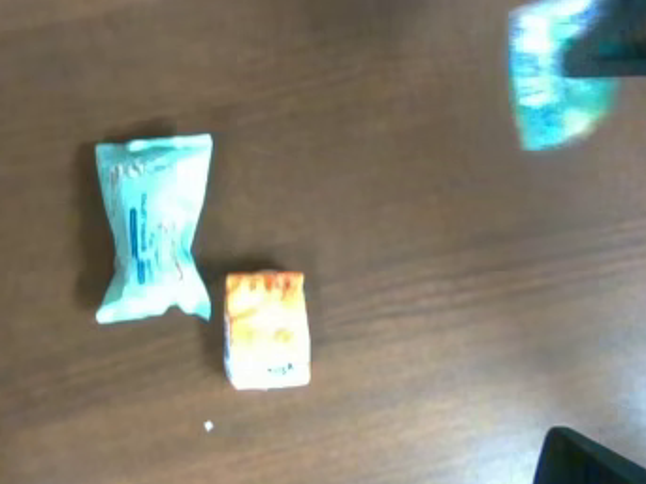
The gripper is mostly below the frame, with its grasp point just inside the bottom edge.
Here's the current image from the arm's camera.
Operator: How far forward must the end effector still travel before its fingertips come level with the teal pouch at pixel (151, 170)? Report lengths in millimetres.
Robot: I'd say 306 millimetres.
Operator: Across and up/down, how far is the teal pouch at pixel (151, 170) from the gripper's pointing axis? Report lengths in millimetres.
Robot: In the tool frame, pointing the fingers straight at the teal pouch at pixel (151, 170) calls for a shift of 57 millimetres left and 56 millimetres down.
